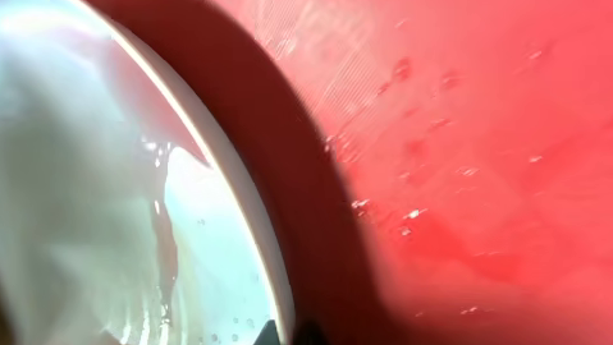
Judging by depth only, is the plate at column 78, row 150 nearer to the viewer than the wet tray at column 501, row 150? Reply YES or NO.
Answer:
NO
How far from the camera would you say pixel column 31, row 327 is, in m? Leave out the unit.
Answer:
0.146
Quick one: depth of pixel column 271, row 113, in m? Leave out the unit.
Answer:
0.089
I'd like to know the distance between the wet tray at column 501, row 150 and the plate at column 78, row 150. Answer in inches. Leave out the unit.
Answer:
4.2
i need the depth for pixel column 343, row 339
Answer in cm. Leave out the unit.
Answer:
9.4
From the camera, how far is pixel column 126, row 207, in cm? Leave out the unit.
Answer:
11.1
